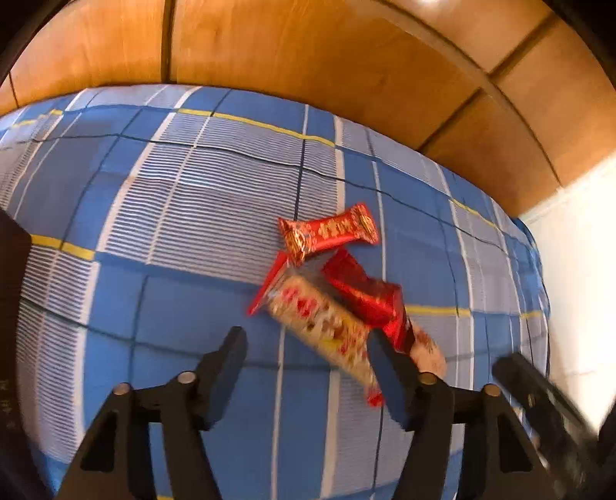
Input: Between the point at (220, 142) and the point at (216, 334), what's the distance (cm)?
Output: 15.4
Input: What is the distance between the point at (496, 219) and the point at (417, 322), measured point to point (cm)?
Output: 31.8
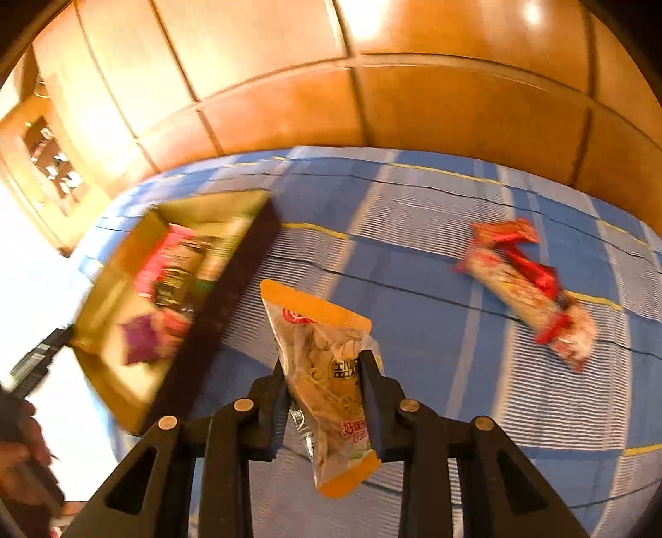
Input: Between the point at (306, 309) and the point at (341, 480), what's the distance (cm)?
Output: 8.5
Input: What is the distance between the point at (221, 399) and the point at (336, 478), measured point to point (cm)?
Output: 13.2
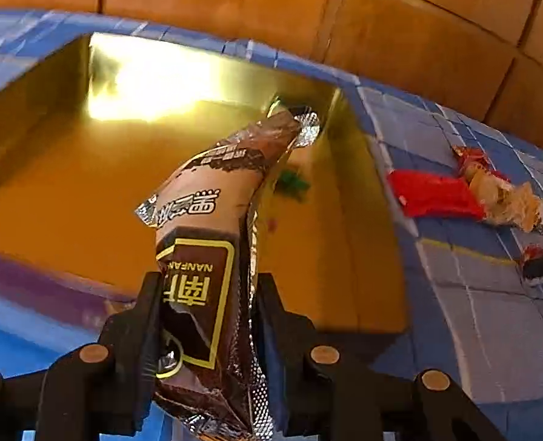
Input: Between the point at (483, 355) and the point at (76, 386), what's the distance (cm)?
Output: 26.7
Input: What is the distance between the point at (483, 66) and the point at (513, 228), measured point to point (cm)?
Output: 37.5
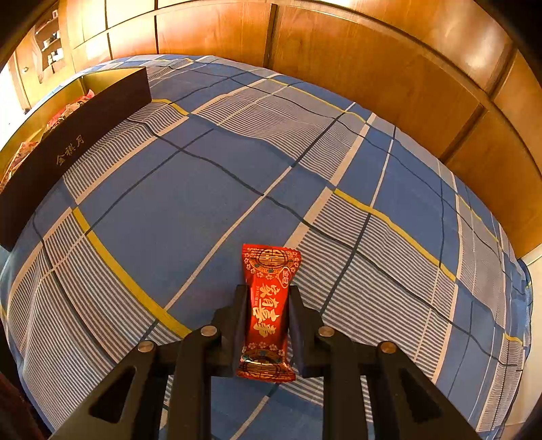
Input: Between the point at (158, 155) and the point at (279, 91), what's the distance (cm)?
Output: 19.5
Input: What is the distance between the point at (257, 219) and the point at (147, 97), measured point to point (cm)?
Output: 23.2
